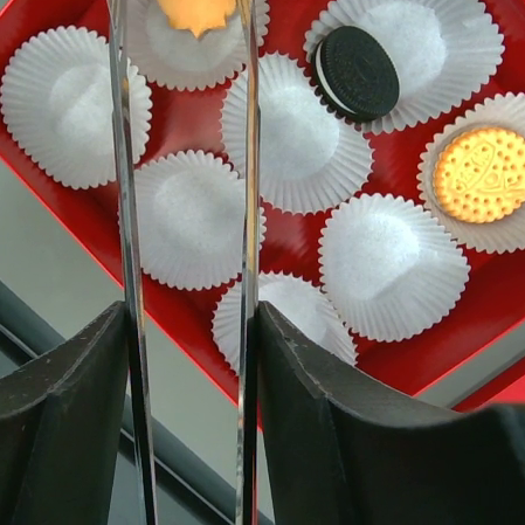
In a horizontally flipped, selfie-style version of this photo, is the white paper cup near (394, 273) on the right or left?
left
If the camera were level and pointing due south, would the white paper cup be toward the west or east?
west
